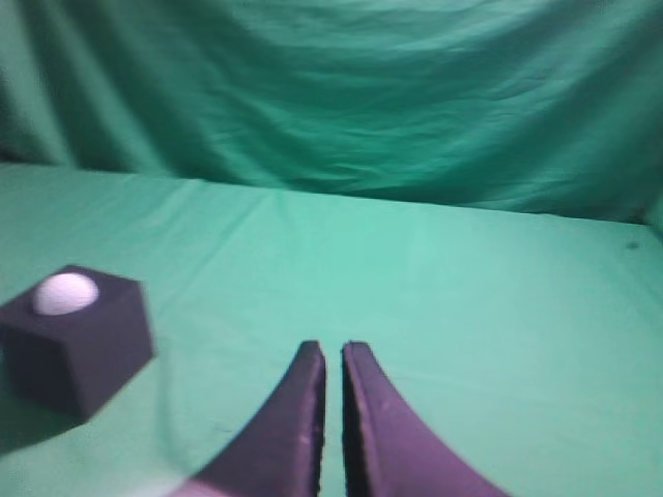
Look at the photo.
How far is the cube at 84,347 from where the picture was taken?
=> 37.7 cm.
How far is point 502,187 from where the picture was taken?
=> 72.2 cm.
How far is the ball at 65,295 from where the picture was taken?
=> 38.7 cm.
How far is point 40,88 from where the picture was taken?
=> 84.5 cm.
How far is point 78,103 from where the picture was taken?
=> 84.1 cm.
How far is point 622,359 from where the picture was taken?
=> 45.2 cm.
